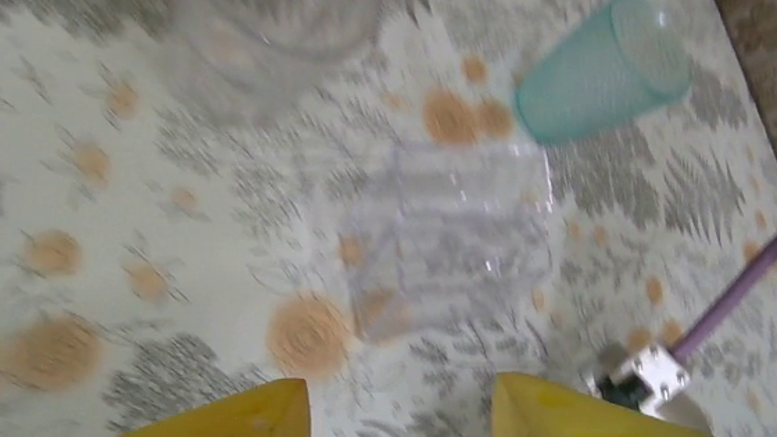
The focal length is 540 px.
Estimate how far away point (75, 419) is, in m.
0.205
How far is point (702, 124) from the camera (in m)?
0.550
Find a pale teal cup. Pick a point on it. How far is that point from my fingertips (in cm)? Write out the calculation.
Where the fingertips would meet: pixel (402, 402), depth ≈ 9.4 cm
Pale teal cup: pixel (619, 68), depth ≈ 31.5 cm
Ahead = object depth − fingertip depth = 31.5 − 9.4 = 22.1 cm
Right of the fingertips ≈ 13.2 cm
Down from the fingertips ≈ -11.4 cm
Distance = √(ahead² + right² + down²) = √(22.1² + 13.2² + (-11.4)²) = 28.2 cm
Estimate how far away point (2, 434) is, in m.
0.193
